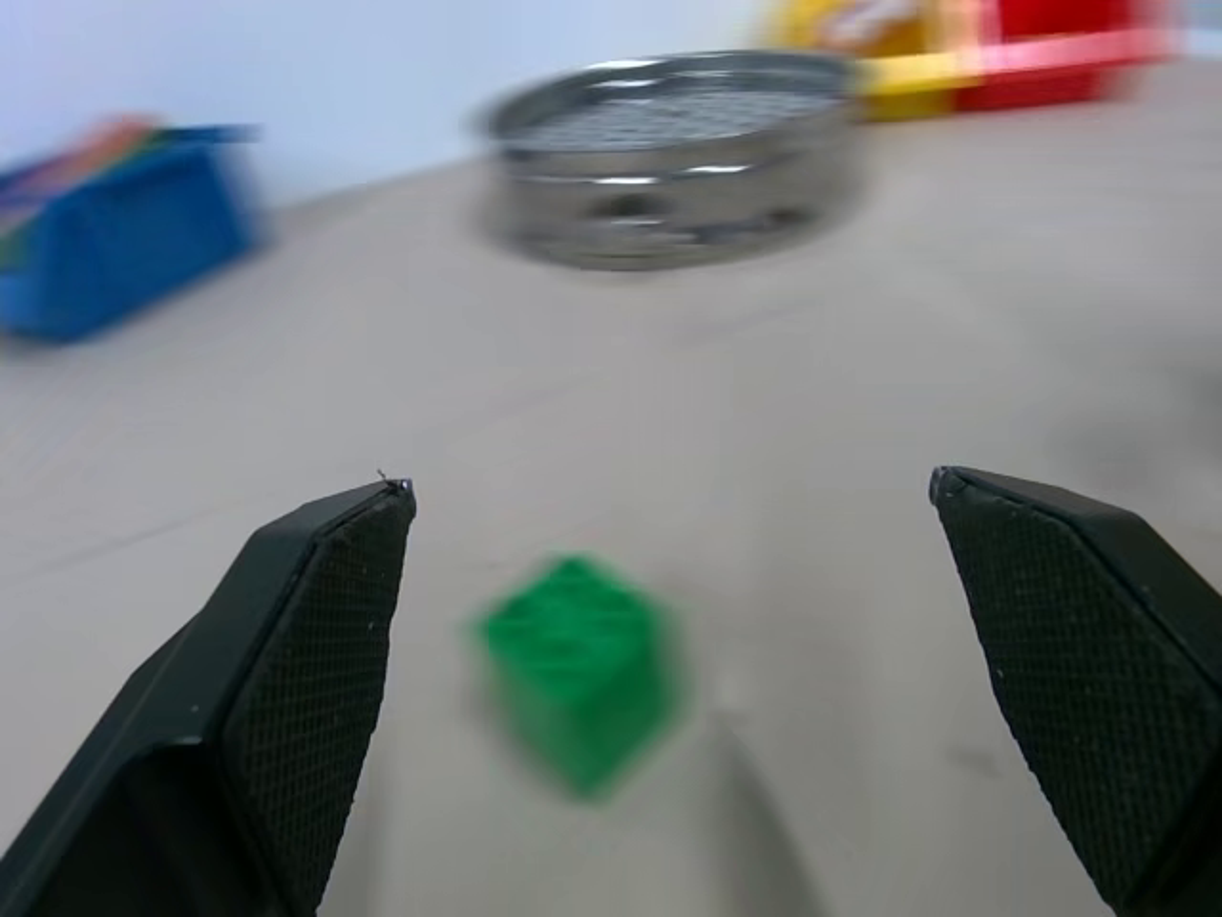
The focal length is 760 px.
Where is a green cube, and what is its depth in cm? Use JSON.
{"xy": [577, 665], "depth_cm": 13.5}
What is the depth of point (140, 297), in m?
0.427
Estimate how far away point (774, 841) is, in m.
0.138
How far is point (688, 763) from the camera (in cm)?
15.4
